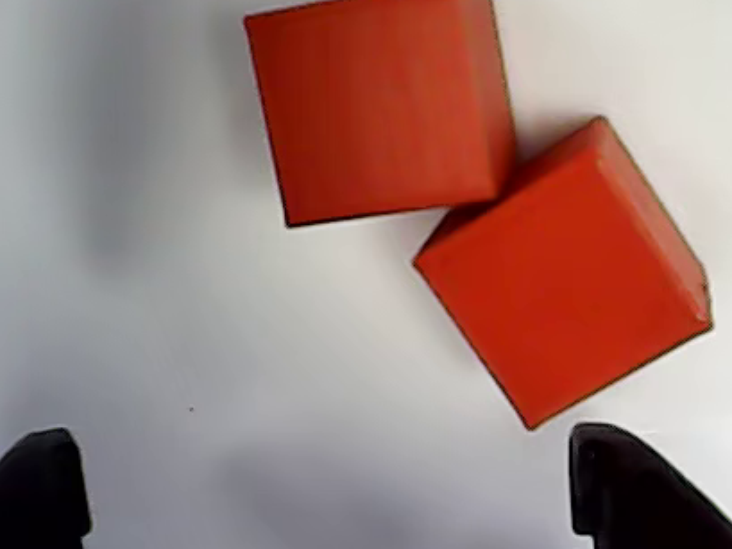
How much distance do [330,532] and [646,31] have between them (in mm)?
72

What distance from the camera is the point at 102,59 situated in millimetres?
115

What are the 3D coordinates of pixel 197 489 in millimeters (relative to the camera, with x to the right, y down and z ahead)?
(-23, 28, 126)

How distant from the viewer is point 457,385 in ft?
0.373

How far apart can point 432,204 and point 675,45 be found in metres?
0.032

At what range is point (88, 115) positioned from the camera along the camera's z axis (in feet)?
0.383

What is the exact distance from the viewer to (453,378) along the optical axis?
11.3cm

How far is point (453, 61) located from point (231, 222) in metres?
0.037

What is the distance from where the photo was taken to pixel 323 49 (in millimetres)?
93

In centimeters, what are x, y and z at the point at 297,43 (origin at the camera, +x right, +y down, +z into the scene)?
(-0.7, -2.2, 9.3)

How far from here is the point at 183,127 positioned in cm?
11.4

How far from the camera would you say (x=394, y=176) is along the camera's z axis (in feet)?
0.310

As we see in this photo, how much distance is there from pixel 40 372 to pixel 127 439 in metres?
0.015

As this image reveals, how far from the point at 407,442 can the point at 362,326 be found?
0.015 meters

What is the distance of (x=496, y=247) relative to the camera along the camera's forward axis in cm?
9.4

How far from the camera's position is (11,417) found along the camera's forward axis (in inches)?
5.12

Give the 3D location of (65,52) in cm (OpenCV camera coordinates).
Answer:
(-3.8, -2.8, 11.6)

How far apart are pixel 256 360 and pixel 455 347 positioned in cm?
2.4
